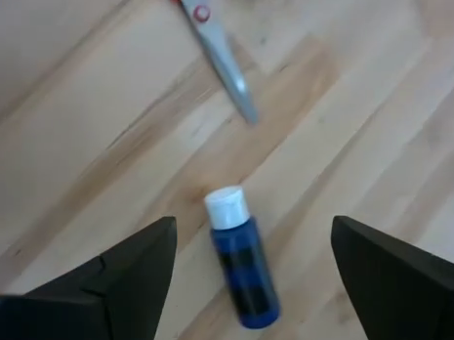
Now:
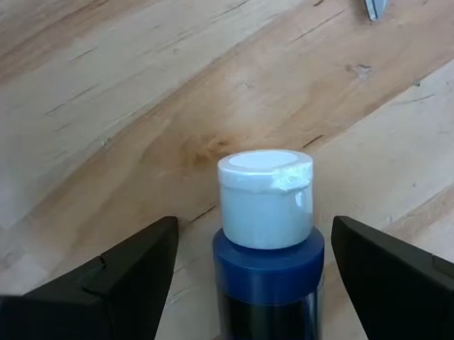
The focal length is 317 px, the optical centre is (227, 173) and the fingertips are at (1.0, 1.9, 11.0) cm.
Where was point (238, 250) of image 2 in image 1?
[220, 232]
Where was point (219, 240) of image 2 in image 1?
[211, 232]
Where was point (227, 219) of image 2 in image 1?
[214, 221]
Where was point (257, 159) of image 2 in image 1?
[220, 193]
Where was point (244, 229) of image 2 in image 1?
[222, 222]
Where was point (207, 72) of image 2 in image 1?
[188, 163]
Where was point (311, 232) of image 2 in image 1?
[250, 216]
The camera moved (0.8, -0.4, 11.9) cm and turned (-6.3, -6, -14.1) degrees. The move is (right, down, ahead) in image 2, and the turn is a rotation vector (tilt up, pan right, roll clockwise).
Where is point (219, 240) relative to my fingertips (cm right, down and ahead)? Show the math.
Match in image 1: (211, 232)
Lens distortion: small
With the camera's turn undone = (211, 232) rotated by (6.3, 6, 14.1) degrees = (234, 195)
Parallax in y = 195 − 240 = -45 px
Pixels from centre = 195 − 173 = 22 px
Depth = (focal length × move down − pixels from centre × move ahead) ÷ parallax = (317 × (-0.4) − 22 × 11.9) ÷ (-45) = (-126.8 − 261.8) ÷ (-45) = -388.6 ÷ (-45) = 8.6 cm
Right of the camera = (x − centre x) × depth ÷ focal length = (219 − 227) × 8.6 ÷ 317 = -0.2 cm
Down from the camera = (y − centre y) × depth ÷ focal length = (240 − 173) × 8.6 ÷ 317 = 1.8 cm
Offset = (right, down, depth) − fingertips = (-0.2, 1.8, 8.6) − (1.0, 1.9, 11.0) = (-1.2, -0.1, -2.4) cm
If I closed now, would that point be between the fingertips? yes
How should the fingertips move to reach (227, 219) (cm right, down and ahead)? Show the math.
Match in image 1: (214, 221)
Lens distortion: small
With the camera's turn undone = (214, 221) rotated by (6.3, 6, 14.1) degrees = (240, 186)
Parallax in y = 186 − 219 = -33 px
Pixels from centre = 186 − 173 = 13 px
Depth = (focal length × move down − pixels from centre × move ahead) ÷ parallax = (317 × (-0.4) − 13 × 11.9) ÷ (-33) = (-126.8 − 154.7) ÷ (-33) = -281.5 ÷ (-33) = 8.5 cm
Right of the camera = (x − centre x) × depth ÷ focal length = (227 − 227) × 8.5 ÷ 317 = 0.0 cm
Down from the camera = (y − centre y) × depth ÷ focal length = (219 − 173) × 8.5 ÷ 317 = 1.2 cm
Offset = (right, down, depth) − fingertips = (0.0, 1.2, 8.5) − (1.0, 1.9, 11.0) = (-1.0, -0.7, -2.5) cm
If I closed now, would that point be between the fingertips? maybe
